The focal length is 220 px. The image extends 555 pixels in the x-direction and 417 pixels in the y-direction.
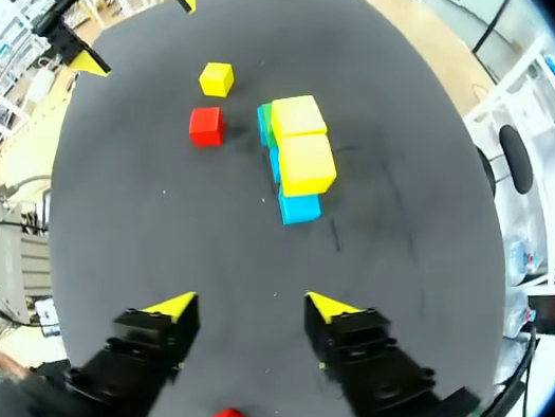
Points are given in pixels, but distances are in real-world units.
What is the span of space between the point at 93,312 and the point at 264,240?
8.99 inches

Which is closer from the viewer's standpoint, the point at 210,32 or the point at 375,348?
the point at 375,348

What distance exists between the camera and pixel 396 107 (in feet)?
0.809

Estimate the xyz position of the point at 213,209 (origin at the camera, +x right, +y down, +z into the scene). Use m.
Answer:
(-0.062, 0.000, 0.210)

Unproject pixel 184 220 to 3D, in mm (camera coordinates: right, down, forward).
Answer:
(-91, 12, 207)

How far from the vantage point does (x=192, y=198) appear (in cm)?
21.2

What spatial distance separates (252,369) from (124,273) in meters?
0.167

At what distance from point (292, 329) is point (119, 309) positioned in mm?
186

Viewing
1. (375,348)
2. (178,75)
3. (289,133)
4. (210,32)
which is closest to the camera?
(375,348)

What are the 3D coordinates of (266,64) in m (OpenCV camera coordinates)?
(-0.010, -0.195, 0.257)

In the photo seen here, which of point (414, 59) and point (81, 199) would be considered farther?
point (414, 59)

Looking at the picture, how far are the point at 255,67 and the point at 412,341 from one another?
38.5 cm

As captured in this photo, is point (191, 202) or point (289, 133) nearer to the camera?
point (289, 133)

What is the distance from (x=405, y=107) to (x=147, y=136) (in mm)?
337

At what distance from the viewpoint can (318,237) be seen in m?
0.207

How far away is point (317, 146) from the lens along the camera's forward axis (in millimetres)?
130

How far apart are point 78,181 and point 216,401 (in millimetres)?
326

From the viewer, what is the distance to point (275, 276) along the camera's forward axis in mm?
198

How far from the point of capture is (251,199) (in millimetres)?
213

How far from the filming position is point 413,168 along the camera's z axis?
22.7 centimetres

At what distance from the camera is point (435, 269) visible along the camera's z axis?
0.201 meters

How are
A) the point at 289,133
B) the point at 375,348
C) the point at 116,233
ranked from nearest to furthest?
the point at 375,348 < the point at 289,133 < the point at 116,233

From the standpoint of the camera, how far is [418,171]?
0.226 meters
